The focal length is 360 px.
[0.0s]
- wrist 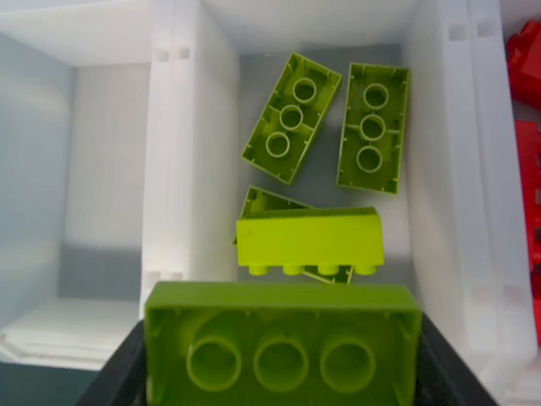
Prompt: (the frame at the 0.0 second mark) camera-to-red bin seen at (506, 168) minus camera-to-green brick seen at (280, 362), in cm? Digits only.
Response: 4.2

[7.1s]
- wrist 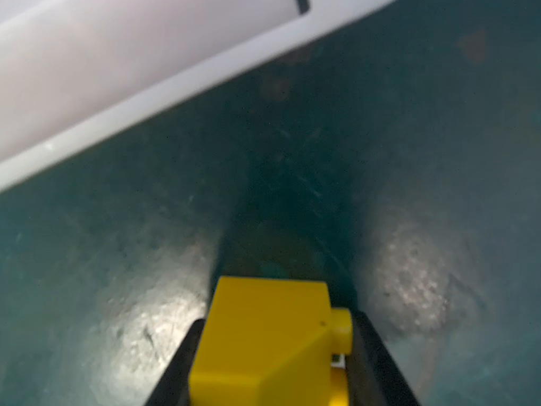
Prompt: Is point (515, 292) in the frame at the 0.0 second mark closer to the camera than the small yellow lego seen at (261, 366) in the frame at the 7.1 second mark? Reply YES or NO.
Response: NO

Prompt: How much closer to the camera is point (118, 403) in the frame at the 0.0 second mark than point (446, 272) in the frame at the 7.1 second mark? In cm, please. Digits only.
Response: 2.1

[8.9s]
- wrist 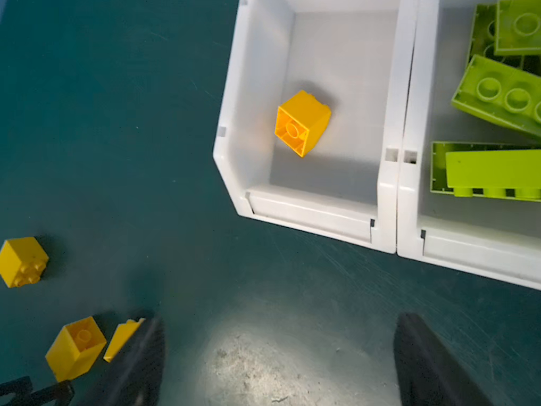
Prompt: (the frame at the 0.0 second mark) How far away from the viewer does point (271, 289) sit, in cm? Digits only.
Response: 8.5

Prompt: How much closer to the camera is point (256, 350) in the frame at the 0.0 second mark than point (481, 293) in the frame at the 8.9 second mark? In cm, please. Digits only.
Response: 16.8

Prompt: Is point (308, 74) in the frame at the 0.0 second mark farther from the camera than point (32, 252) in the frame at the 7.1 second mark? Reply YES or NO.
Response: YES

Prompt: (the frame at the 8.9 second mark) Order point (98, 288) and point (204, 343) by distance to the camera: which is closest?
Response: point (204, 343)

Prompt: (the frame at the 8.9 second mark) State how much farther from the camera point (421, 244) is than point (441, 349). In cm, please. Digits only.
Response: 14.1

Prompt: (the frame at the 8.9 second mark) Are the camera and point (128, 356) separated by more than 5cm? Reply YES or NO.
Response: YES

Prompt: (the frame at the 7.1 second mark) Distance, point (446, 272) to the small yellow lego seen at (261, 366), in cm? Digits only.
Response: 5.4

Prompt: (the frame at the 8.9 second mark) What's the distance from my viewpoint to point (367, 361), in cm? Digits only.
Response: 28.1

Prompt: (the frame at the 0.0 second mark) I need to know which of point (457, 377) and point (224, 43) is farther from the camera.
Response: point (224, 43)

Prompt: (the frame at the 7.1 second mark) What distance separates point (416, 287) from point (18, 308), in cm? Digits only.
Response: 11.1

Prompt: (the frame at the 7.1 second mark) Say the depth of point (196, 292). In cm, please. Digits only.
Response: 10.2

